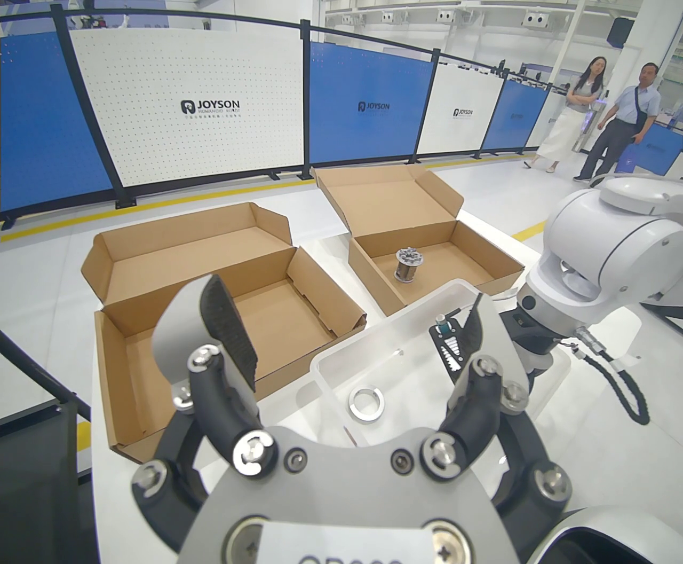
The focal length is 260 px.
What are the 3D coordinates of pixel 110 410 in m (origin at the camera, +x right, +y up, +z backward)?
(-0.248, -0.135, -0.258)

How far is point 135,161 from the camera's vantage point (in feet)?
5.494

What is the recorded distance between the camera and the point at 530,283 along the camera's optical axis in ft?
0.853

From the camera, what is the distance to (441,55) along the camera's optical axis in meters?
2.151

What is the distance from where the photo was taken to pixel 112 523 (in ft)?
0.780

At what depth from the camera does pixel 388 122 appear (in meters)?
2.249

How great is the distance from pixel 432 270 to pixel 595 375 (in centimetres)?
34.7

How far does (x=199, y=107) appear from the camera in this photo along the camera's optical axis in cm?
166.4

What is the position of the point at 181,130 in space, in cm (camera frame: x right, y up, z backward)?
(-110.8, 106.6, -170.6)

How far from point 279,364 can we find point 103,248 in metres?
0.423

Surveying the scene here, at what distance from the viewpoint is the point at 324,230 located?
1672 millimetres

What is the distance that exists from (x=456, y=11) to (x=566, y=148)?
2818 millimetres

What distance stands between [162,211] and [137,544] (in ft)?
6.454

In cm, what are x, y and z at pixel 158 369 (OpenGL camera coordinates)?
(-26.7, -12.5, -36.2)

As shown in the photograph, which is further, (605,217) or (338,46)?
(338,46)

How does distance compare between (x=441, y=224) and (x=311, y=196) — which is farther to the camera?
(x=311, y=196)

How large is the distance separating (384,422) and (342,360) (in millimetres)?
103

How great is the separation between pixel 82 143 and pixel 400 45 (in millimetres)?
2391

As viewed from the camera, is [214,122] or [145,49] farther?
[214,122]

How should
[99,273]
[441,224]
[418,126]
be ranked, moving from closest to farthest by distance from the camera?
[99,273]
[441,224]
[418,126]

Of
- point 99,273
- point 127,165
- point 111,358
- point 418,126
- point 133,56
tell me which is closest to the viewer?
point 111,358

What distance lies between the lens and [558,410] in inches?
14.54

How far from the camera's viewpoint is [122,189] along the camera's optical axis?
1731mm
